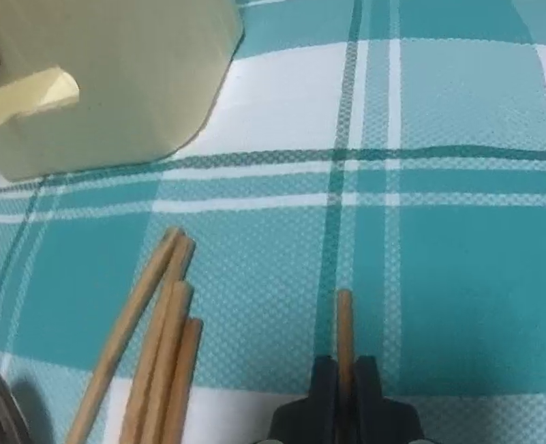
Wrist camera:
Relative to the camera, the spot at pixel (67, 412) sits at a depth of 140 millimeters.
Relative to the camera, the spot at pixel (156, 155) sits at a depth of 193 millimeters.
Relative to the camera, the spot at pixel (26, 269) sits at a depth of 185 millimeters.
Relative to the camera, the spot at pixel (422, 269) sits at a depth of 134 millimeters.
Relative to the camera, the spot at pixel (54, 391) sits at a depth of 146 millimeters.
